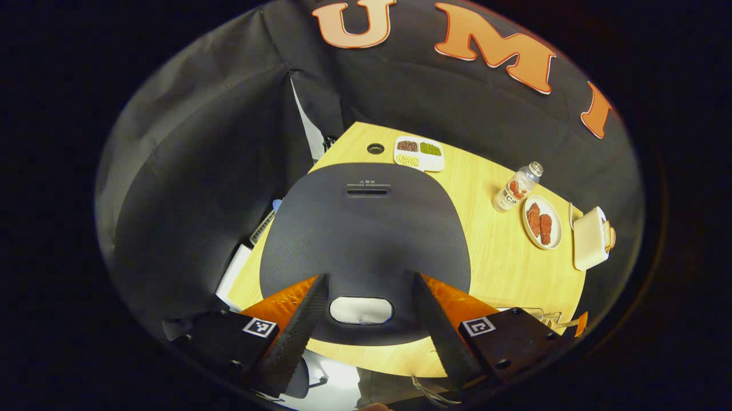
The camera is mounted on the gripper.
(1) depth of the table located at (x=509, y=268)
A. 7 centimeters
B. 34 centimeters
C. 74 centimeters
D. 16 centimeters
Solution: B.
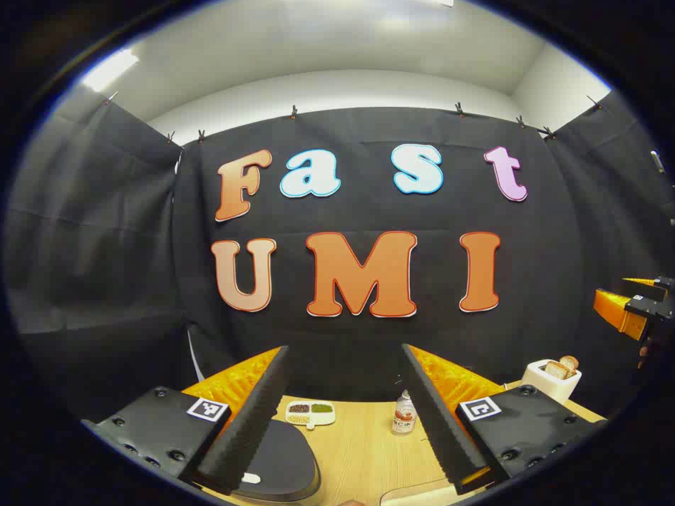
(2) depth of the small divided dish located at (x=311, y=412)
A. 89 centimeters
B. 58 centimeters
C. 137 centimeters
D. 210 centimeters
Solution: B.
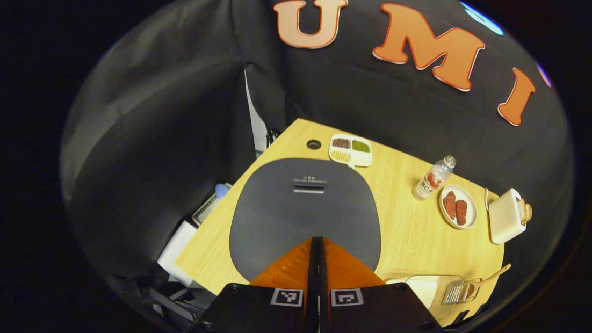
(3) depth of the rice cooker located at (x=304, y=212)
A. 8 centimeters
B. 5 centimeters
C. 13 centimeters
D. 21 centimeters
Solution: D.
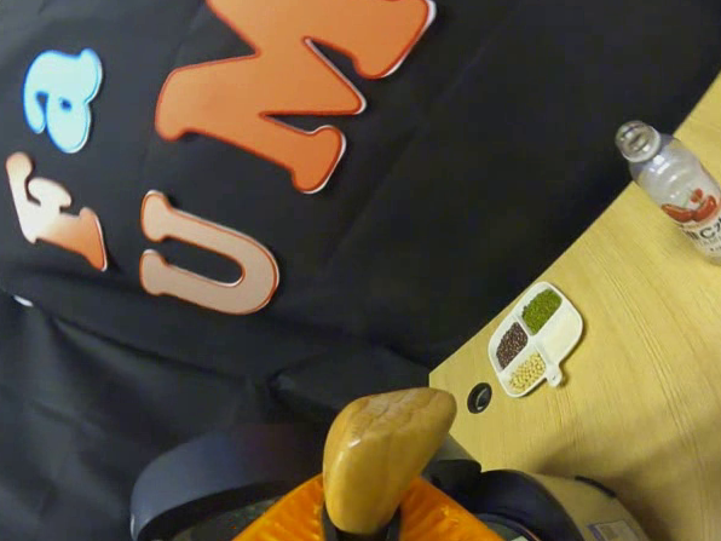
(4) depth of the surface at (x=84, y=381)
A. 46 centimeters
B. 79 centimeters
C. 27 centimeters
Solution: B.
